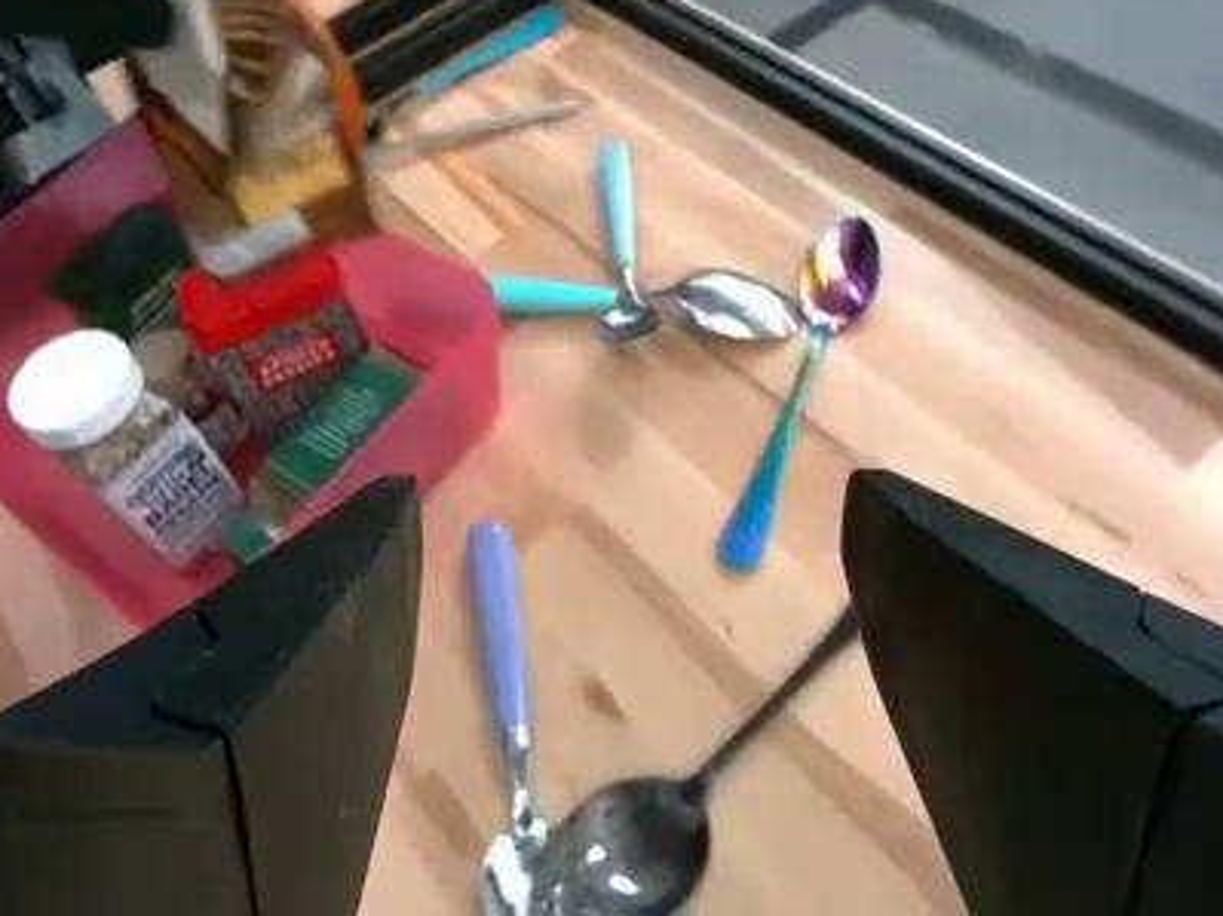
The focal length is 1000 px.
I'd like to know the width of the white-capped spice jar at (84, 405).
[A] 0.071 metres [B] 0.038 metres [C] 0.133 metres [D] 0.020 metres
B
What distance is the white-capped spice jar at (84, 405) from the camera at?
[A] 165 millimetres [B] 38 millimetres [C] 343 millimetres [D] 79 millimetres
C
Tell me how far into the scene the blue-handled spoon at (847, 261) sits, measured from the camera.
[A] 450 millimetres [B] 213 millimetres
A
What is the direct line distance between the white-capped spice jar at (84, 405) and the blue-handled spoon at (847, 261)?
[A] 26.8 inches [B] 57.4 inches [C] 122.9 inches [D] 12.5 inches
D
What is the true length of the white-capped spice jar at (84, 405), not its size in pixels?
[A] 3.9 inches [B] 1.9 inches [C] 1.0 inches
A
